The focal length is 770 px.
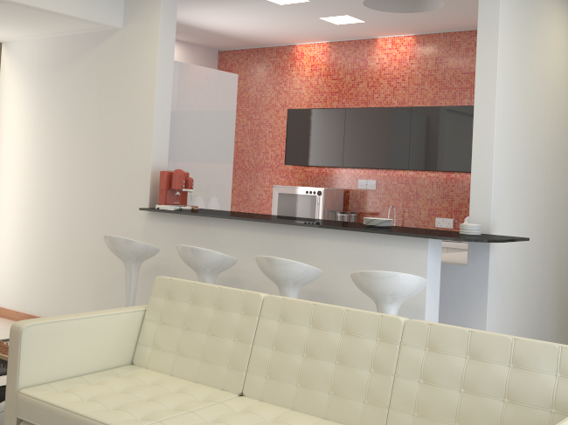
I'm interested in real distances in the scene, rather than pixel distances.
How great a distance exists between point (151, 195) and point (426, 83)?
3.48 m

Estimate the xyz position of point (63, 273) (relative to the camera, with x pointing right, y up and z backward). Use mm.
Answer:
(-2023, -558, -7111)

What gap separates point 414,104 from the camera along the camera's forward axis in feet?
27.6

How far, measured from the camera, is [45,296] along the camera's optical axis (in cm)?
726

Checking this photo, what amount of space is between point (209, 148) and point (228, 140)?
28cm

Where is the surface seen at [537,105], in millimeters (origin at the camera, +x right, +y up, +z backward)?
(1947, 826, -5940)

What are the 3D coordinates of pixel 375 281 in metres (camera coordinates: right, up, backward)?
(0.52, -0.39, -4.50)

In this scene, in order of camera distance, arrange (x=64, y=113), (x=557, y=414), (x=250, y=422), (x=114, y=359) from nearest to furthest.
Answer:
(x=557, y=414)
(x=250, y=422)
(x=114, y=359)
(x=64, y=113)

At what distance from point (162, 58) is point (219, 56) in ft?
12.4

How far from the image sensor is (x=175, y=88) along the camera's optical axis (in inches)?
268

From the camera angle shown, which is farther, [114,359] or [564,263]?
[564,263]

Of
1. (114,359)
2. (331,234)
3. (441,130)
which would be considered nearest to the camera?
(114,359)

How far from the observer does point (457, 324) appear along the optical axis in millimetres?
5478

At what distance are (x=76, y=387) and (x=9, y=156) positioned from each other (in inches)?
175

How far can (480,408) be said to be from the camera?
10.3 feet

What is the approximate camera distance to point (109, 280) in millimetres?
6722

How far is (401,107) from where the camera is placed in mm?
8121

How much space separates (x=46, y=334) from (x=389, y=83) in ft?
18.7

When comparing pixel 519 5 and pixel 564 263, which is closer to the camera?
pixel 519 5

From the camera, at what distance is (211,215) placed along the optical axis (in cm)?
587

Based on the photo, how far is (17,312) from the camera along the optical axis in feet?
24.6

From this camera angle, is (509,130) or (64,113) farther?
(64,113)

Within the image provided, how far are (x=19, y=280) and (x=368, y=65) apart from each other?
4.42 meters
